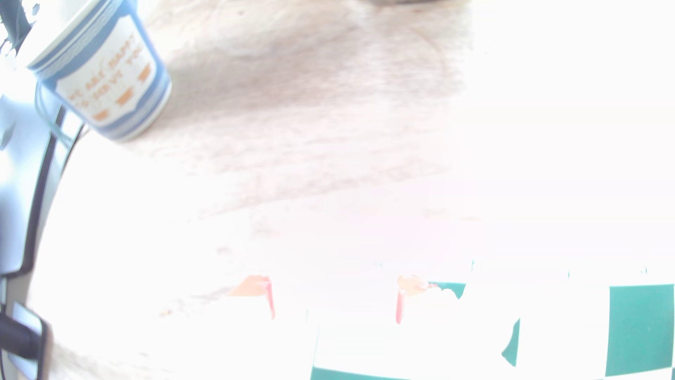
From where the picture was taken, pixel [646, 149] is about 16 centimetres away.
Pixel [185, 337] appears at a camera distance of 17 centimetres.
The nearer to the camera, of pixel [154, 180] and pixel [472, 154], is pixel [472, 154].
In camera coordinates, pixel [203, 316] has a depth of 17 centimetres.
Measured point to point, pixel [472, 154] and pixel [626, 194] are 8 centimetres apart.
